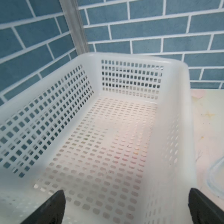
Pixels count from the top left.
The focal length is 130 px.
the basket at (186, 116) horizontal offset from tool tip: Right by 76 millimetres
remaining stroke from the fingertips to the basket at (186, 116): 78 millimetres
